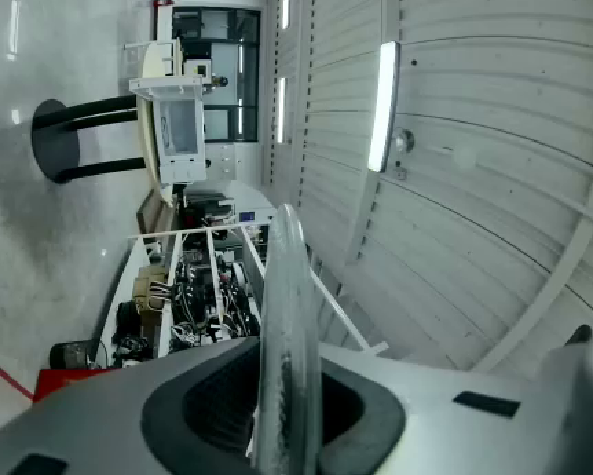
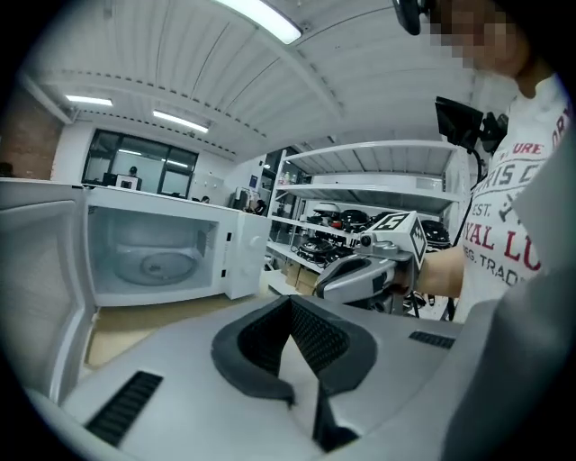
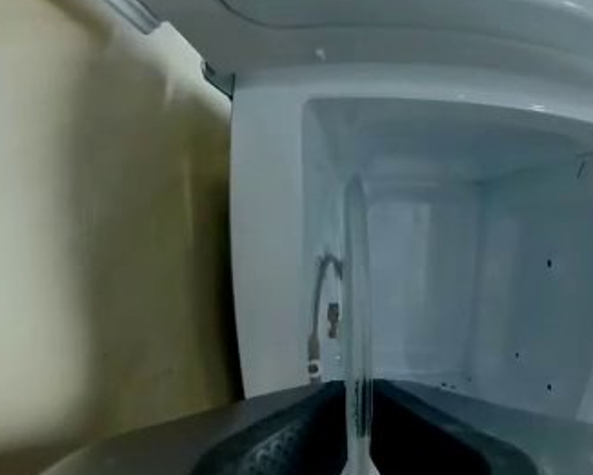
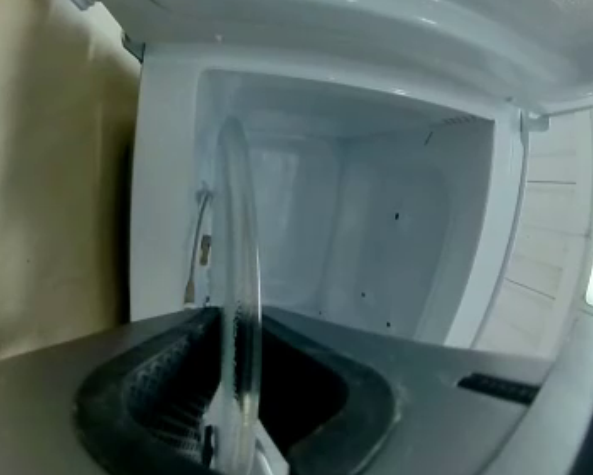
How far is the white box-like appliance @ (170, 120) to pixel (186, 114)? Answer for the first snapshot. My estimate is 9cm.
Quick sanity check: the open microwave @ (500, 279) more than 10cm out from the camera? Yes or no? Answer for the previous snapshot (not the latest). Yes.
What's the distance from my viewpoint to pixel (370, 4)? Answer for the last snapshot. Maybe 6cm.
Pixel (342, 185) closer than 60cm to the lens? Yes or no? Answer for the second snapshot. No.
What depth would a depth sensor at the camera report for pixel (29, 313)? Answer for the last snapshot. Pixel (29, 313) sits about 7cm away.
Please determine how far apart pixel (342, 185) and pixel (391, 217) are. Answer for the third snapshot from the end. roughly 118cm
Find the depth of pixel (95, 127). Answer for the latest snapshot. The depth is 10cm.
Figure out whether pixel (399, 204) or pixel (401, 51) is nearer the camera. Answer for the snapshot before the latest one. The nearer one is pixel (401, 51).
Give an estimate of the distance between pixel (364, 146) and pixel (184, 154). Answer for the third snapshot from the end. About 522cm, straight-line.
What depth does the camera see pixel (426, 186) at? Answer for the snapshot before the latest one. 32cm, roughly.
